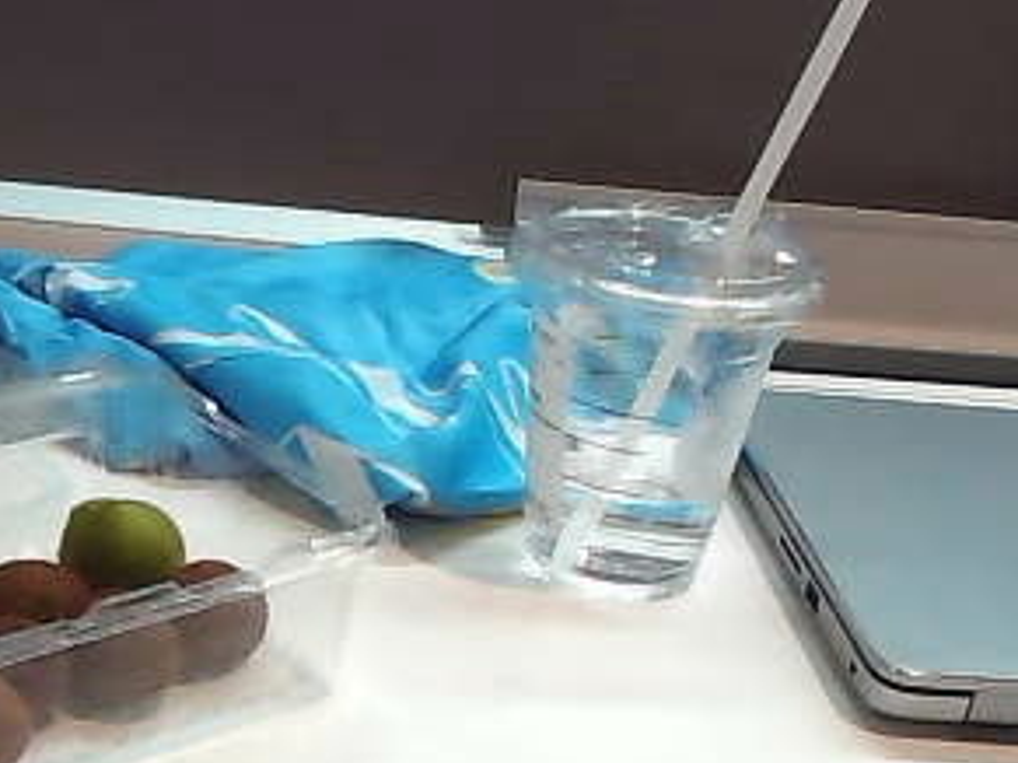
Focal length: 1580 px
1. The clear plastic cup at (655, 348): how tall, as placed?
10.8 centimetres
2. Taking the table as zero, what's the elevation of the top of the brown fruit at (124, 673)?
4.2 centimetres
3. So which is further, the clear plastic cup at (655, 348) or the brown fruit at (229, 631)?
the clear plastic cup
